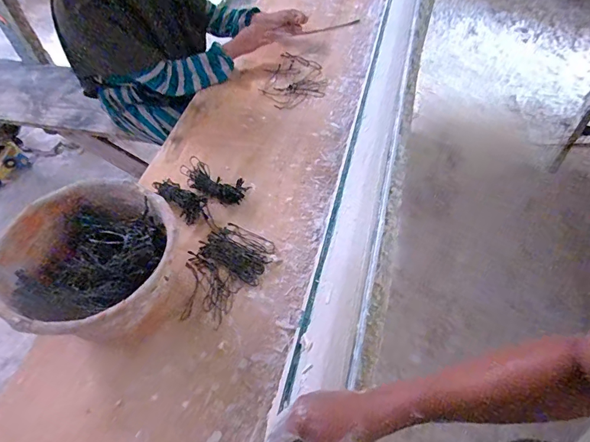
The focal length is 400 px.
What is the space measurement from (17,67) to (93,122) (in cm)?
68.5

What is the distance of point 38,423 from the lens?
635 mm

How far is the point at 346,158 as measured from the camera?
0.891 metres

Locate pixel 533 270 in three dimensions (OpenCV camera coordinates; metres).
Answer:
(1.022, 0.211, 1.702)

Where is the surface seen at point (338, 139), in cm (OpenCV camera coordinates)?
(11.2, -21.2, 102.7)

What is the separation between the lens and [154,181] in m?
0.912

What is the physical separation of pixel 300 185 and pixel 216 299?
1.110 feet

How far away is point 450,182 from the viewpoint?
2022 millimetres

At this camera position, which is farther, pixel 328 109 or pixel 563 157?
pixel 563 157

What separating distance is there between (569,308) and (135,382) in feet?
5.405

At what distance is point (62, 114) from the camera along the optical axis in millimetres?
1523

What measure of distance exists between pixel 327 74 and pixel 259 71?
20.9cm

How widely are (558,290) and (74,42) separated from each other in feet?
6.405

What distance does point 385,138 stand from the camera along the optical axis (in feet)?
3.141

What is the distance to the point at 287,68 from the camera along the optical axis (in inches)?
48.07

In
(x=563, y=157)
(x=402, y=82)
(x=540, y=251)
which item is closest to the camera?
(x=402, y=82)

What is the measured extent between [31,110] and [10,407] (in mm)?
1274

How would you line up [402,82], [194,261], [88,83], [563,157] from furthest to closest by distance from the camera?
[563,157]
[88,83]
[402,82]
[194,261]

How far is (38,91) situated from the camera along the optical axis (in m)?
1.581

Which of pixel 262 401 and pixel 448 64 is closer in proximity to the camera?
pixel 262 401

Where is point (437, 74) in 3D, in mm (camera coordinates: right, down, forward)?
(882, -908, 2455)

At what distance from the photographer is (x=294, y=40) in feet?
4.163

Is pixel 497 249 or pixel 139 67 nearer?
pixel 139 67
